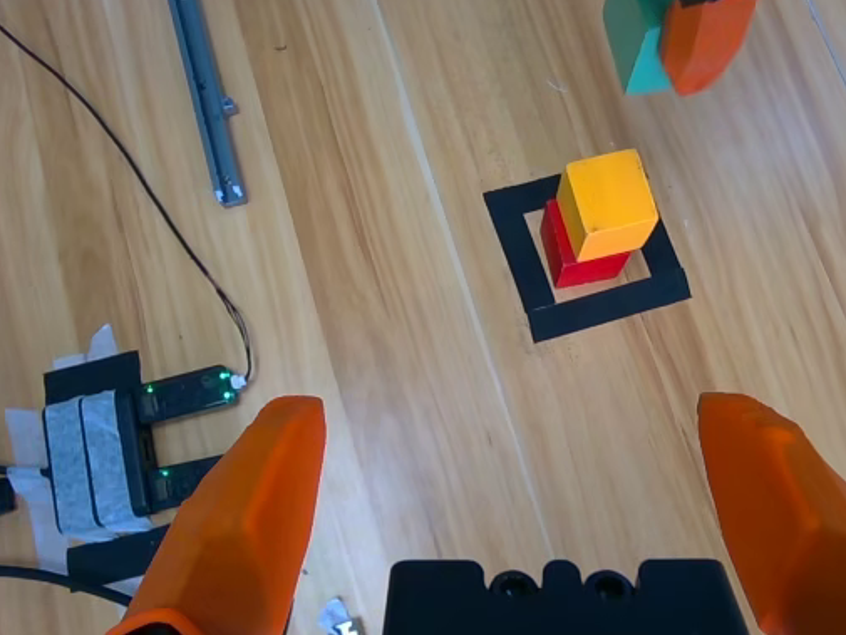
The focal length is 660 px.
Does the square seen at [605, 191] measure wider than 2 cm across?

Yes.

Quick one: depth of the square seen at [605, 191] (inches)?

13.0 in.

